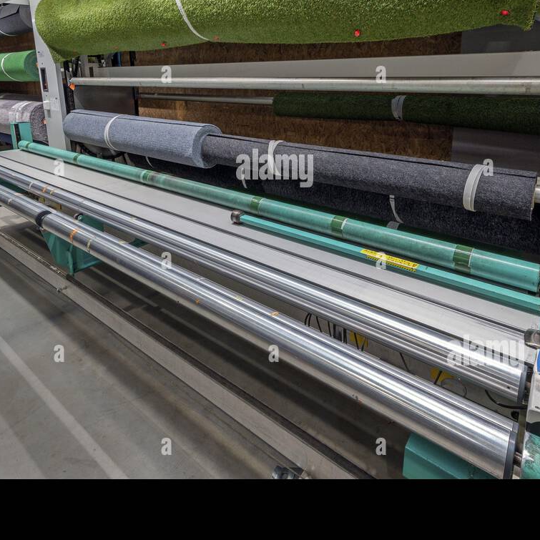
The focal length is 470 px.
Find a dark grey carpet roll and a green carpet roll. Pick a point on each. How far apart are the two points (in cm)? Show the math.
Dark grey carpet roll: at (390, 174), depth ≈ 265.4 cm
Green carpet roll: at (436, 109), depth ≈ 296.0 cm
Offset across the image ≈ 56.5 cm
Depth offset = 296.0 - 265.4 = 30.6 cm
Straight-line distance = √(offset across the image² + depth offset²) = √(56.5² + 30.6²) = 64.3 cm
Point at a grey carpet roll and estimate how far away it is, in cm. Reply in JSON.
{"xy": [382, 207], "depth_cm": 288.5}
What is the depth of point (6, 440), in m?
2.92
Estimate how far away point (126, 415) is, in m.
3.10
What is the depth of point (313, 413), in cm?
316.0
